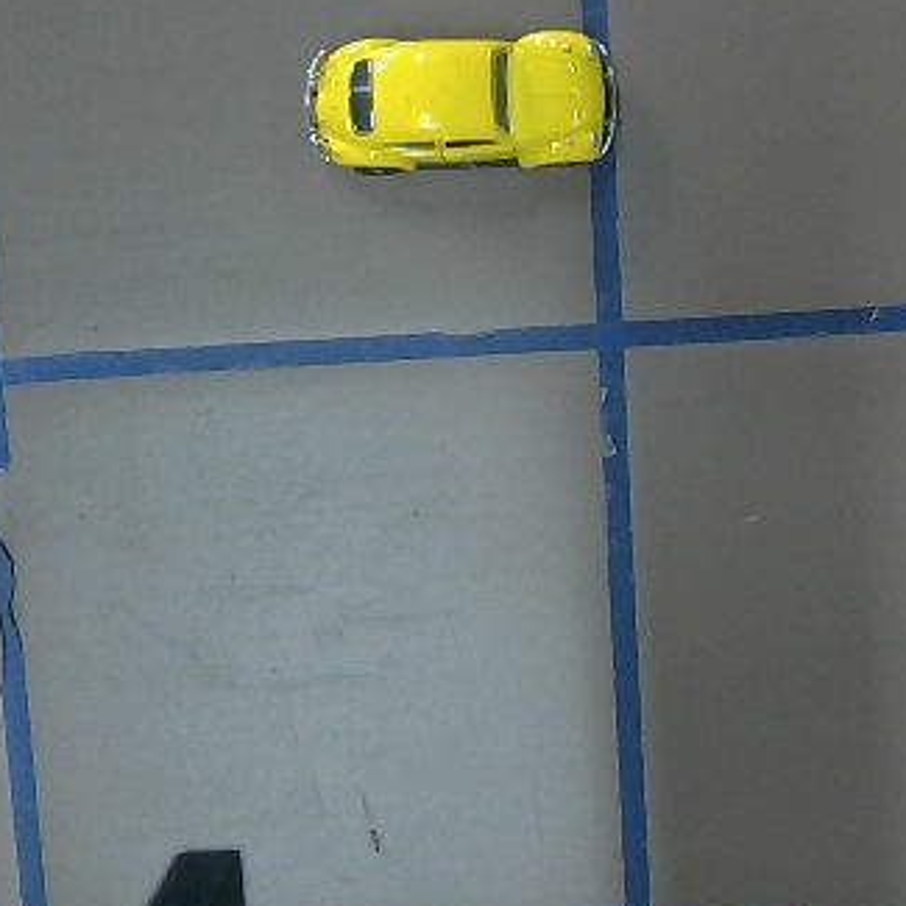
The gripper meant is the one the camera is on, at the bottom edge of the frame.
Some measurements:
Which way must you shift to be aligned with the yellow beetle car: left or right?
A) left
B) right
A)
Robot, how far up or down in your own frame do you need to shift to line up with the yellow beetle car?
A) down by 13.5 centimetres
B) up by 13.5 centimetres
B)
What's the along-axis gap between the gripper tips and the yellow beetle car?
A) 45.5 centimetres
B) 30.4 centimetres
B)
